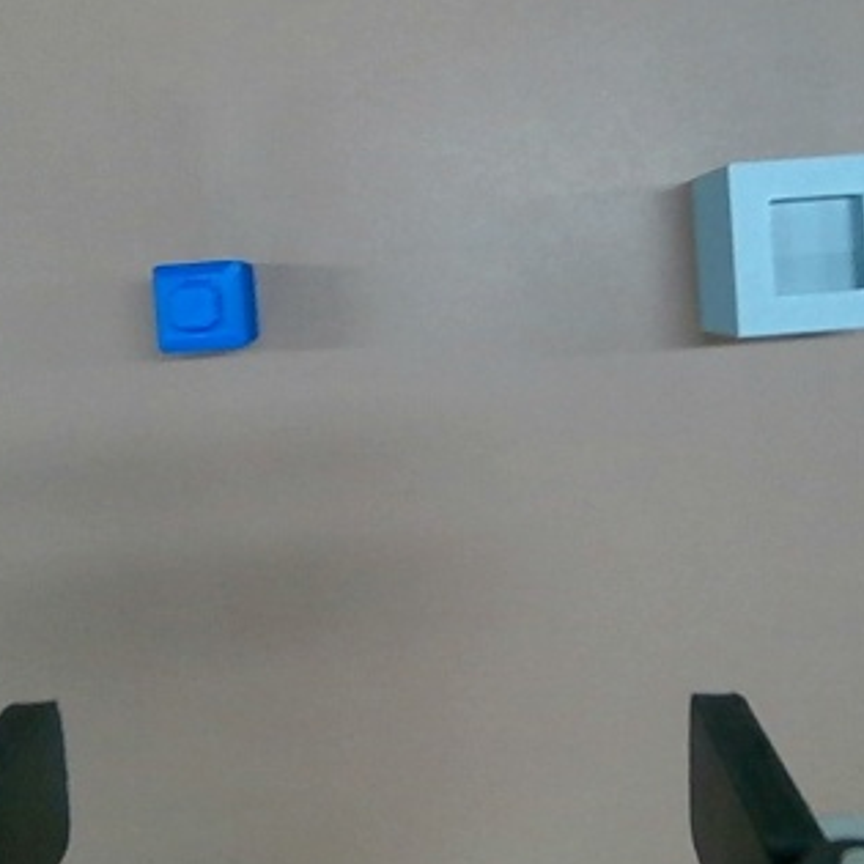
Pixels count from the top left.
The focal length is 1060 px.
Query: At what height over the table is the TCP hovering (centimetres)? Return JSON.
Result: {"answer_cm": 47.5}
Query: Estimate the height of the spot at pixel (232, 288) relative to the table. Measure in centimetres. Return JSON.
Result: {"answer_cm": 7.4}
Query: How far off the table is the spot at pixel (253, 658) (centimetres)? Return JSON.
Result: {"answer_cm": 0.0}
